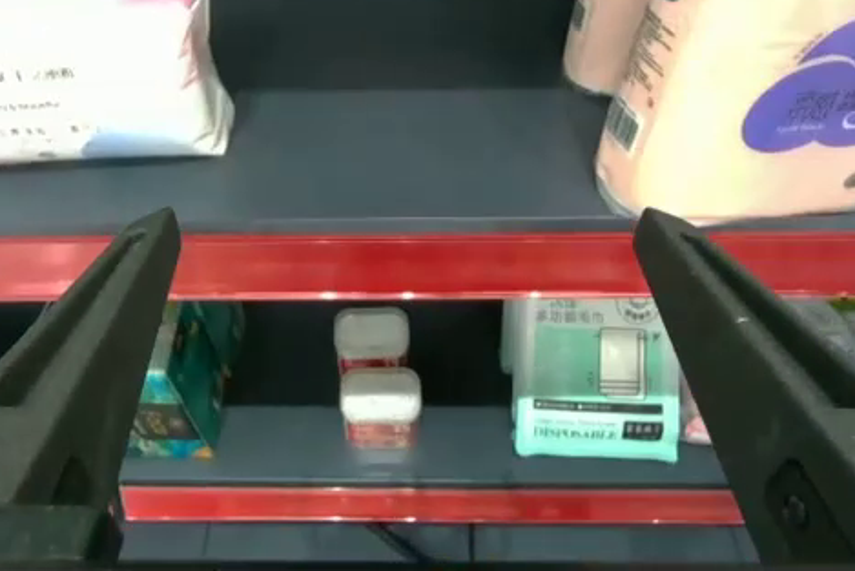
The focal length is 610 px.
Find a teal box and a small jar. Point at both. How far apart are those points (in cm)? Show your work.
Teal box: pixel (177, 413), depth ≈ 55.7 cm
Small jar: pixel (380, 389), depth ≈ 61.1 cm
Offset across the image ≈ 18.8 cm
Depth offset = 61.1 − 55.7 = 5.4 cm
Total distance = √(offset across the image² + depth offset²) = √(18.8² + 5.4²) = 19.6 cm
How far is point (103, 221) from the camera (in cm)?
33.6
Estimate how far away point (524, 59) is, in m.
0.44
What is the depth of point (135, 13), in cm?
30.6
